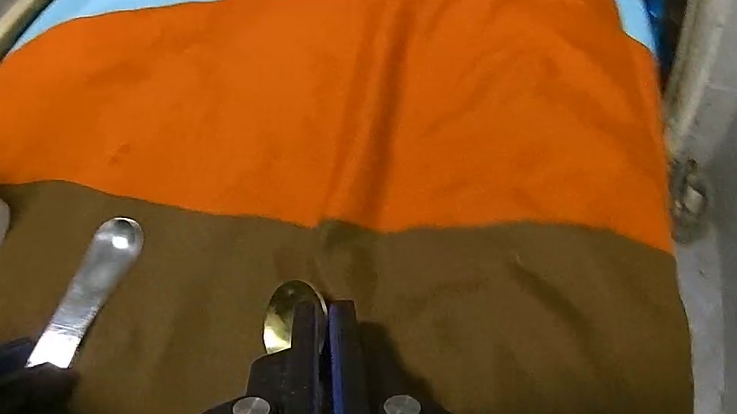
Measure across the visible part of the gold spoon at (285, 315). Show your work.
Actual size ≈ 2.2 cm
Endpoints: (263, 335), (315, 289)
Apparent size = √((315 − 263)² + (335 − 289)²) = 69 px
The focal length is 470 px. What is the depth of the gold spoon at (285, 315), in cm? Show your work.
Distance from the camera = focal length × actual size / apparent size = 470 × 2.2 / 69 = 15.0 cm
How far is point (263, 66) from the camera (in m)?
0.23
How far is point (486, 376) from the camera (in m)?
0.12
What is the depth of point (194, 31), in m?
0.27
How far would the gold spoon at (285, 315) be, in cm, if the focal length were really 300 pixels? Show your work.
Distance from the camera = focal length × actual size / apparent size = 300 × 2.2 / 69 = 9.6 cm
